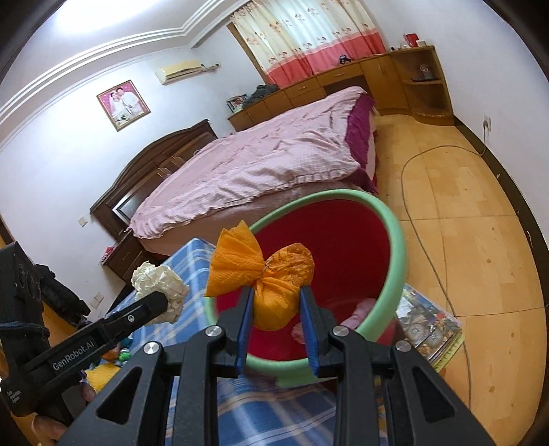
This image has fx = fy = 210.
Of the spot at pixel (133, 262) and the spot at pixel (317, 336), which one is farther from the camera?
=> spot at pixel (133, 262)
When you look at this photo, can you tell me which of the two, the spot at pixel (314, 229) or the spot at pixel (239, 135), is positioned farther away from the camera that took it?
=> spot at pixel (239, 135)
The spot at pixel (373, 267) is it farther from camera than the spot at pixel (197, 230)?
=> no
what is distance of the spot at pixel (188, 166) to the camera
Measure in centimeters. Number only.
=> 208.7
Roughly how far is the spot at pixel (373, 267) from the spot at pixel (133, 262) in the actual scene, in centimeters? Number only.
=> 203.6
